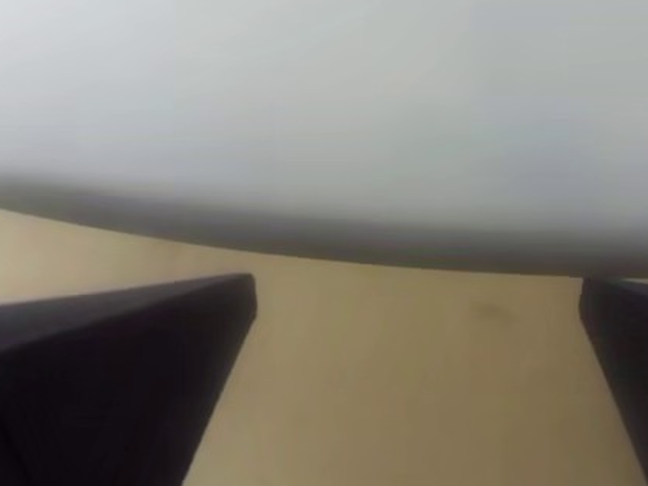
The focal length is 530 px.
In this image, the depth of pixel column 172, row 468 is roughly 3.2 inches.
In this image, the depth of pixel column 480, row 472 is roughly 12.8 inches.
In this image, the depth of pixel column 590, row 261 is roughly 21.5 inches.
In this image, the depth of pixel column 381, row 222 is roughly 22.6 inches.
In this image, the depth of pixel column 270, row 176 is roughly 22.2 inches.
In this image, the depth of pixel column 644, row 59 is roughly 14.3 inches.
